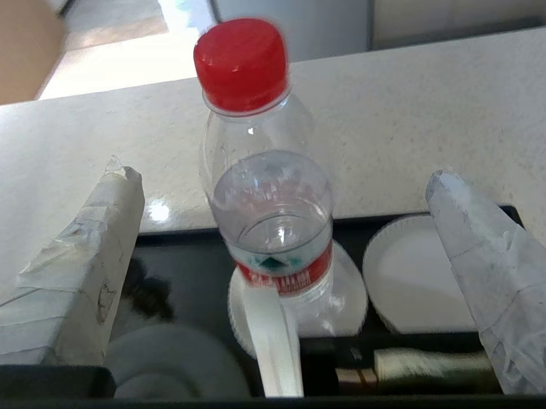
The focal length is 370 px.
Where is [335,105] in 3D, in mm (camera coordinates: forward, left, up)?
(406, -66, 107)

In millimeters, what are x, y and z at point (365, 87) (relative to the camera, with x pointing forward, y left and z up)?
(411, -99, 128)

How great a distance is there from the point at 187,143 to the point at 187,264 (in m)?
0.150

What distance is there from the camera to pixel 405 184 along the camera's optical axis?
0.339 m

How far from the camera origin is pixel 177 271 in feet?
0.989

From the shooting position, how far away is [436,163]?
0.349 m

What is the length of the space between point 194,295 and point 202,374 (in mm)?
60

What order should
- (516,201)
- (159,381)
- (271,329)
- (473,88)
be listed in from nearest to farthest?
(271,329), (159,381), (516,201), (473,88)

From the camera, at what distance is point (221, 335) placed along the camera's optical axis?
0.266 meters

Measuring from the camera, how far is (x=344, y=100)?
1.334 ft

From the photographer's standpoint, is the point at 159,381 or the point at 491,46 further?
the point at 491,46

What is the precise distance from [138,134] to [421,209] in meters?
0.304

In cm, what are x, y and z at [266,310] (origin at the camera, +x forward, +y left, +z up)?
(16.4, 0.3, -4.6)

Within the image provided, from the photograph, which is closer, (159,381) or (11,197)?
(159,381)

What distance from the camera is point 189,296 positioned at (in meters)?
0.287

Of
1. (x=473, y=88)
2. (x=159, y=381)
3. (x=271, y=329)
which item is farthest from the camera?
(x=473, y=88)

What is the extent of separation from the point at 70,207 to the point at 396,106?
0.350 metres

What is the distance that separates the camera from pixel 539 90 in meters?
0.377

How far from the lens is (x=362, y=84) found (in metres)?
0.414

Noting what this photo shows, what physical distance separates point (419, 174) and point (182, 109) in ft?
0.868

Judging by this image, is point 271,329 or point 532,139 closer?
point 271,329

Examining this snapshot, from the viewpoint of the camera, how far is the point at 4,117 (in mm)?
472

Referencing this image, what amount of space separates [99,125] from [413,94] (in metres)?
0.355
